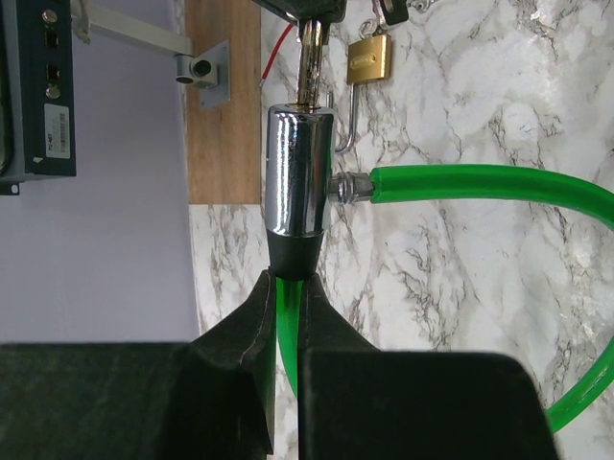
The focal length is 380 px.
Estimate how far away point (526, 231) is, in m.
0.330
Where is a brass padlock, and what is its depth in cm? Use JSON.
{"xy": [369, 55], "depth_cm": 41.6}
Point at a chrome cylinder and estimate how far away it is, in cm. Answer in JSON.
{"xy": [301, 131], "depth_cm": 10.7}
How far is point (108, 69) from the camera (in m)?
0.675
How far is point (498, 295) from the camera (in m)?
0.349
